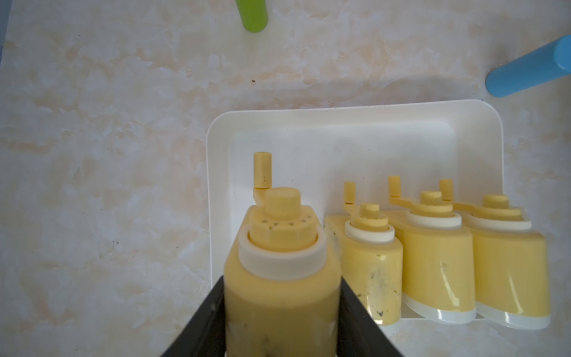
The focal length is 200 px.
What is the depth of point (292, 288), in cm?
6.7
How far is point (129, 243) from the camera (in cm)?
23.1
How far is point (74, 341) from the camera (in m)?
0.23
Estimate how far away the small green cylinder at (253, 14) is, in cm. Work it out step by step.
Physical size ≈ 2.8 cm
Endpoints: (240, 17), (267, 13)
Apparent size = √((267 - 240)² + (17 - 13)²) = 27 px
Distance from the camera = focal length · physical size / apparent size = 200 · 2.8 / 27 = 20.7 cm
